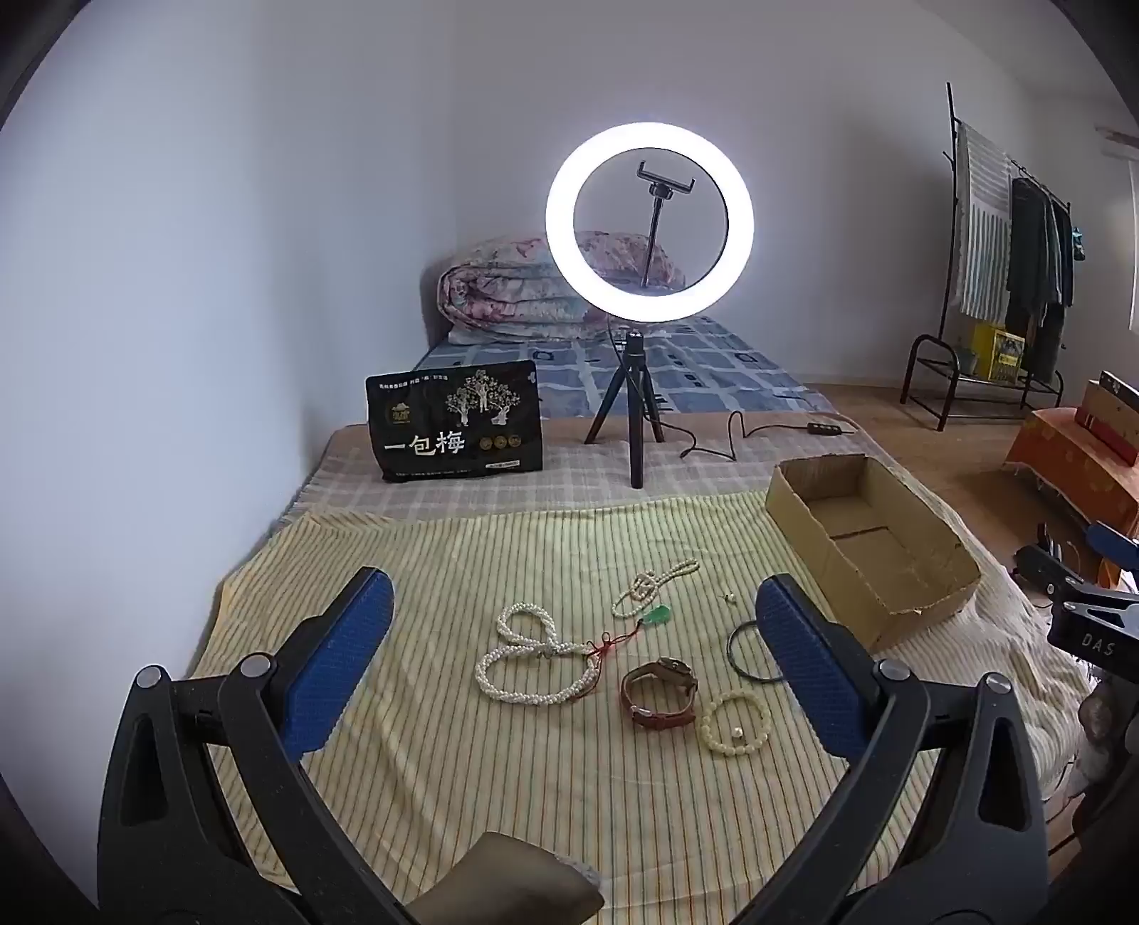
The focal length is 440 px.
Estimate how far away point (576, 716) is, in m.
0.29
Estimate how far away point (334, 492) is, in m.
0.55
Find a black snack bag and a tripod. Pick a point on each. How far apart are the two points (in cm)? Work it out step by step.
Black snack bag: pixel (456, 420), depth: about 57.7 cm
Tripod: pixel (636, 353), depth: about 57.7 cm
Difference across the image: about 25.8 cm
Depth difference = 57.7 - 57.7 = 0.0 cm
Distance = sqrt(difference across the image^2 + depth difference^2) = sqrt(25.8^2 + 0.0^2) = 25.8 cm
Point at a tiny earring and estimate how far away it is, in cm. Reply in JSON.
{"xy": [728, 596], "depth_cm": 39.1}
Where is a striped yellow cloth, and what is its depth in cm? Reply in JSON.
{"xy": [442, 748], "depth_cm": 26.1}
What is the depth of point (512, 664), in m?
0.33
